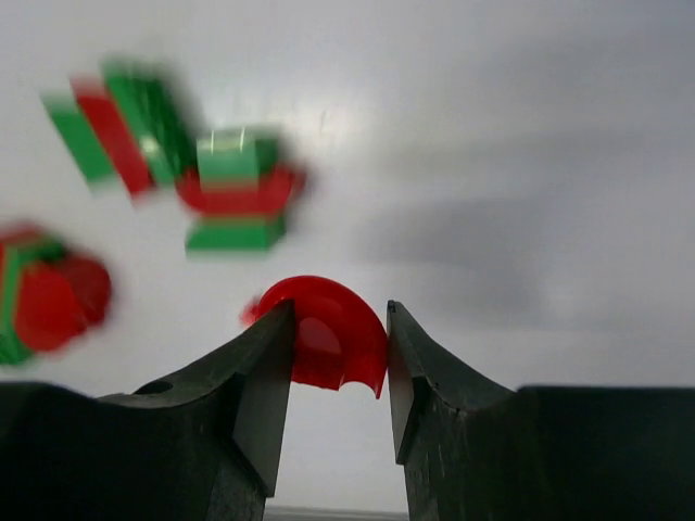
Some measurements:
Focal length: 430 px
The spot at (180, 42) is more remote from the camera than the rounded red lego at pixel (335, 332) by 8 centimeters.
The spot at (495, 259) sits 24 centimeters from the camera.
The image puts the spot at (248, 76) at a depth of 23 centimeters.
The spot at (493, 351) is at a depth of 26 centimeters.
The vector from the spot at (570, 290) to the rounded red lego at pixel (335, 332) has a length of 16 centimeters.
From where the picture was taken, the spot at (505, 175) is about 22 centimeters away.
